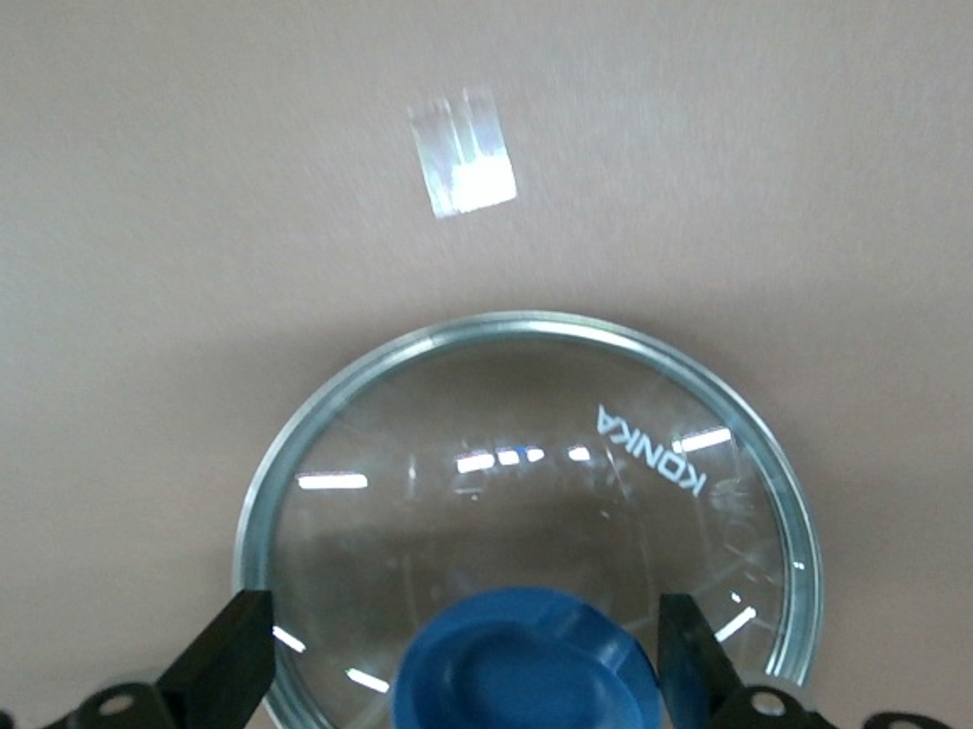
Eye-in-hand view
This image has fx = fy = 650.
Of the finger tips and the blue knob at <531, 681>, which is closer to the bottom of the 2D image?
the blue knob at <531, 681>
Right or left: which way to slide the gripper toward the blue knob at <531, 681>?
right
